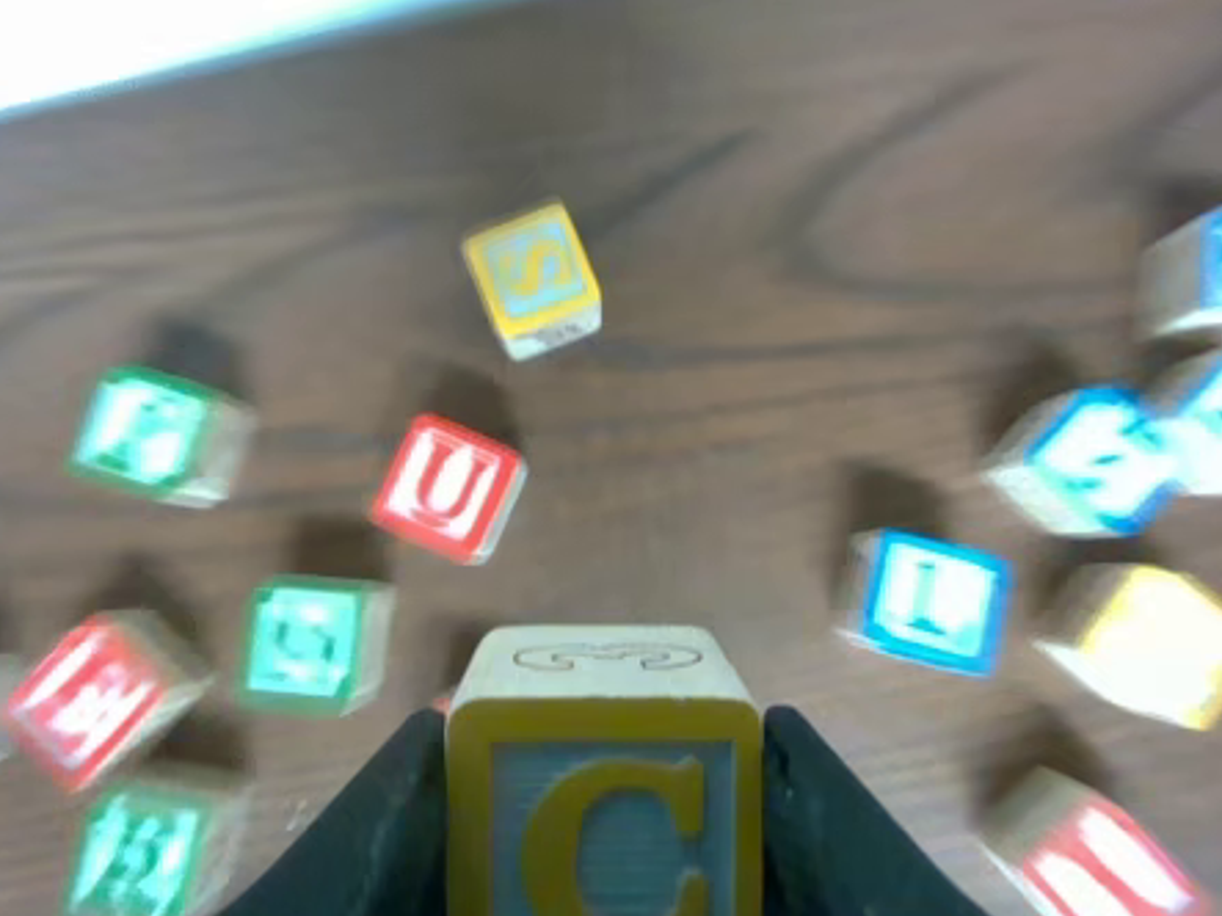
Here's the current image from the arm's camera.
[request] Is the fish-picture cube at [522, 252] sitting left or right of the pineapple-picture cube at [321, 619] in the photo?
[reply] right
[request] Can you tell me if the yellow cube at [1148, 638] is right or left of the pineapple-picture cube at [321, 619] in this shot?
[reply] right
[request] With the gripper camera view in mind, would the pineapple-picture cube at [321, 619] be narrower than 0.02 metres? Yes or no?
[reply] No
